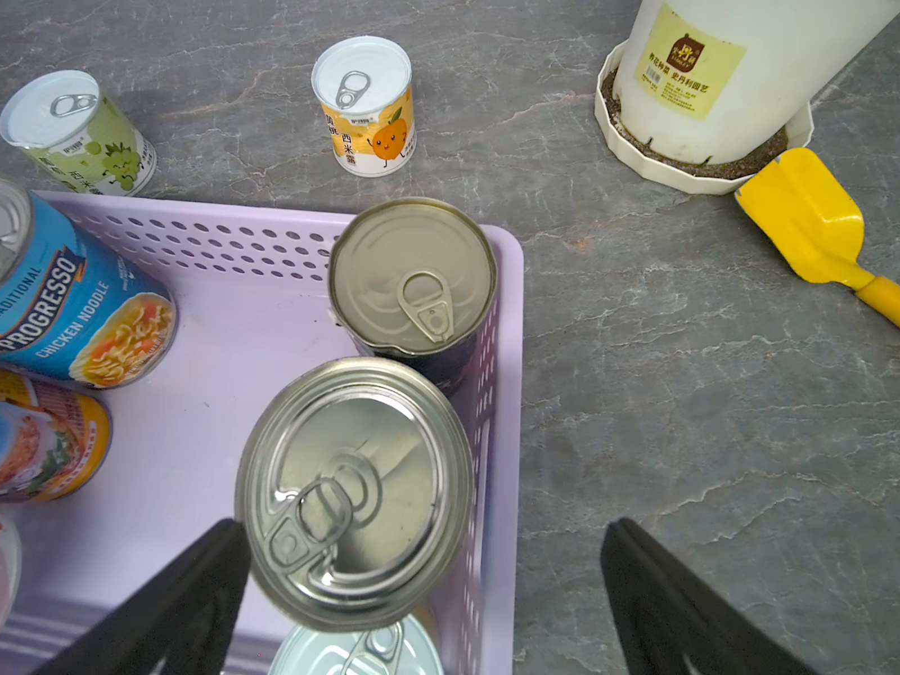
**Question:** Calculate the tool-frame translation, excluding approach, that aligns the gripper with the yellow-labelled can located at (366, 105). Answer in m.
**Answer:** Left: 0.042 m / up: 0.100 m.

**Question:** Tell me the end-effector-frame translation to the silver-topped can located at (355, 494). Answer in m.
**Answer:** Left: 0.025 m / down: 0.023 m / forward: 0.035 m.

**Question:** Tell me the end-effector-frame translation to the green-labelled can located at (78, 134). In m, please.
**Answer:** Left: 0.257 m / up: 0.082 m / forward: 0.245 m.

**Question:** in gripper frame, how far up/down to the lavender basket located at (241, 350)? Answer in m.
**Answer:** Down: 0.048 m.

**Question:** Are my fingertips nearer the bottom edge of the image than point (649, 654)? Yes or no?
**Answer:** No.

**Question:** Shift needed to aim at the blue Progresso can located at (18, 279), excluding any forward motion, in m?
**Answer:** Left: 0.196 m / up: 0.026 m.

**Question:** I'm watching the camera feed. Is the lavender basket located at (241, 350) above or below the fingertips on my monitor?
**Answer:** Above.

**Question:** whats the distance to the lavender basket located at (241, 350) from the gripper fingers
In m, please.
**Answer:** 0.225 m.

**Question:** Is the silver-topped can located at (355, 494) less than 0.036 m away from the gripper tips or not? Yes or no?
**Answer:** No.

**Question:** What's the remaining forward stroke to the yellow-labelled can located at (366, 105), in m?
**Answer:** 0.245 m.

